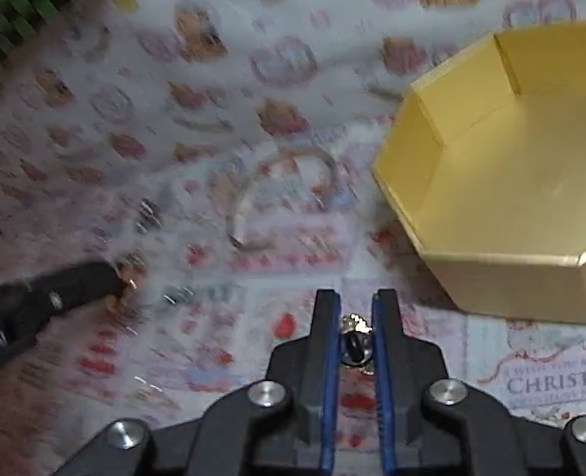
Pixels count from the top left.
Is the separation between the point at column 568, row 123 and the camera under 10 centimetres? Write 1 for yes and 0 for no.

0

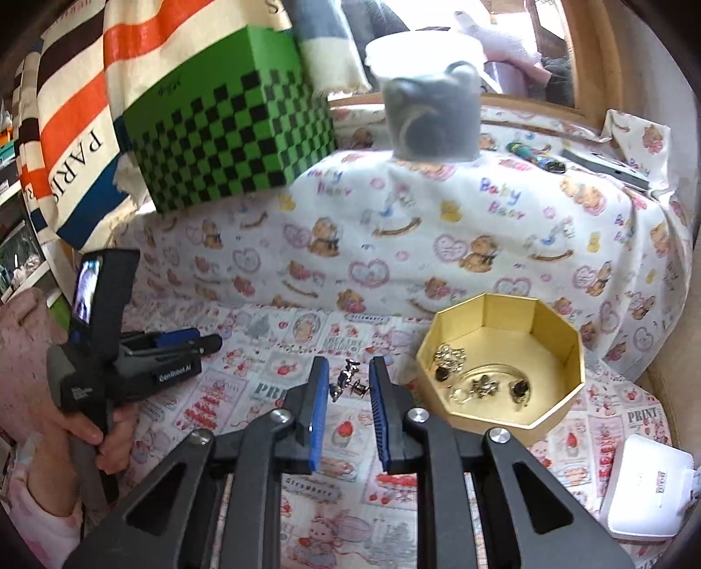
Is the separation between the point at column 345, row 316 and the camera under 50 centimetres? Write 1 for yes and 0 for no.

1

